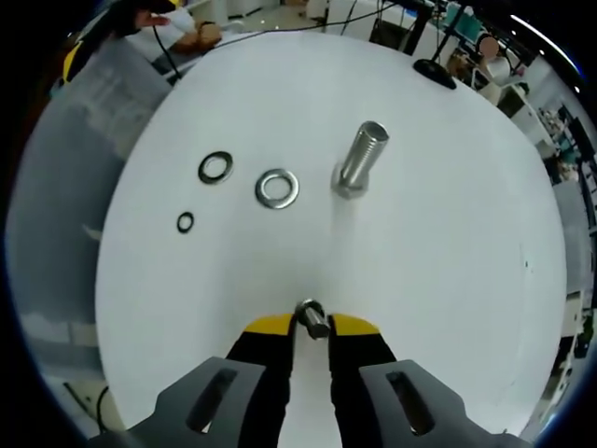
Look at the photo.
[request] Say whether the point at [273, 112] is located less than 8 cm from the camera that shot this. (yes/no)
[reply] no
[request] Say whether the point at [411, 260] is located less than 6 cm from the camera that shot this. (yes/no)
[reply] no
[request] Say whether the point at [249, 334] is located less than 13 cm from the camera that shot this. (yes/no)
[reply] yes
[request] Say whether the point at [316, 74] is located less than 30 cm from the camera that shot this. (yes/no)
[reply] yes
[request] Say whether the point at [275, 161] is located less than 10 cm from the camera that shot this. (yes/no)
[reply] no
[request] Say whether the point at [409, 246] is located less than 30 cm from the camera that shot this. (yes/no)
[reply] yes
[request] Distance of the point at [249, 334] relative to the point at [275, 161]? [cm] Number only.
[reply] 13.7
